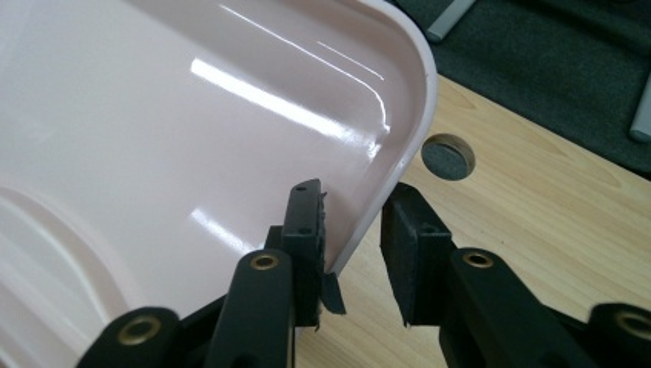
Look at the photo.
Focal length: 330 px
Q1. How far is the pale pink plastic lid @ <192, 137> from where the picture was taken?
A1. 0.182 metres

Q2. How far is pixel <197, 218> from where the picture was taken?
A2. 0.174 metres

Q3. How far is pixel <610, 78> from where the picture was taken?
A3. 1.193 metres

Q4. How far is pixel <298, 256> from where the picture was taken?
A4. 0.076 metres

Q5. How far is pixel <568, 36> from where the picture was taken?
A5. 1.298 metres

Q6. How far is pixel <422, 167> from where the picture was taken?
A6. 0.298 metres

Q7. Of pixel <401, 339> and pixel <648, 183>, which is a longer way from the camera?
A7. pixel <648, 183>

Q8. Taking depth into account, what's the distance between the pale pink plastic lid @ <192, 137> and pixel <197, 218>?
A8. 0.045 metres

